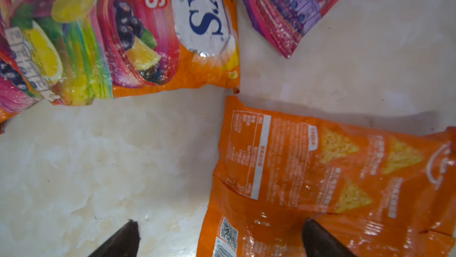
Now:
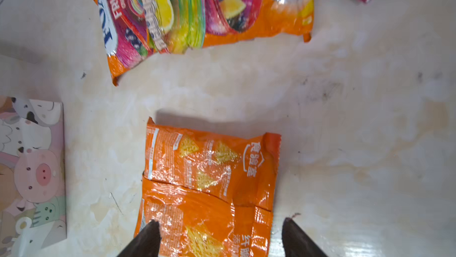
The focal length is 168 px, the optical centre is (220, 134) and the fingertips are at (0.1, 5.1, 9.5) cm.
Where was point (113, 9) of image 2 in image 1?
out of view
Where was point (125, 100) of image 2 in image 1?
[17, 153]
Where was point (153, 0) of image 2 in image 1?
[25, 40]
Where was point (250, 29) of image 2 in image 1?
[170, 82]
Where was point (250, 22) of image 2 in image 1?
[169, 75]
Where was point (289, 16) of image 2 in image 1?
[214, 69]
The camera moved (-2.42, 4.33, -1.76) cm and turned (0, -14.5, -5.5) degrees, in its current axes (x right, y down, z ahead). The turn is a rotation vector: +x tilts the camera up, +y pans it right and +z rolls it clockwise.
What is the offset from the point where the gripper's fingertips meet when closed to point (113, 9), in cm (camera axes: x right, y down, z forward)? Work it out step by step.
In image 1: out of view, so can't triangulate
Estimated depth ~ 19.1 cm
Right of the camera ~ -12.2 cm
Down from the camera ~ -13.2 cm
From the fingertips = (right, down, depth) - fingertips = (-12.2, -13.2, 19.1) - (0.1, 5.1, 9.5) = (-12.3, -18.3, 9.6) cm
Would the fingertips close on that exact spot? no
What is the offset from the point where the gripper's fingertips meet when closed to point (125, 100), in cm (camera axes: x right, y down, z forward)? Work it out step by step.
In image 1: (17, 153)
Lens distortion: small, but non-square pixels can throw off triangulation
Estimated depth ~ 22.7 cm
Right of the camera ~ -12.8 cm
Down from the camera ~ -4.3 cm
From the fingertips = (right, down, depth) - fingertips = (-12.8, -4.3, 22.7) - (0.1, 5.1, 9.5) = (-12.9, -9.4, 13.2) cm
Would the fingertips close on that exact spot? no
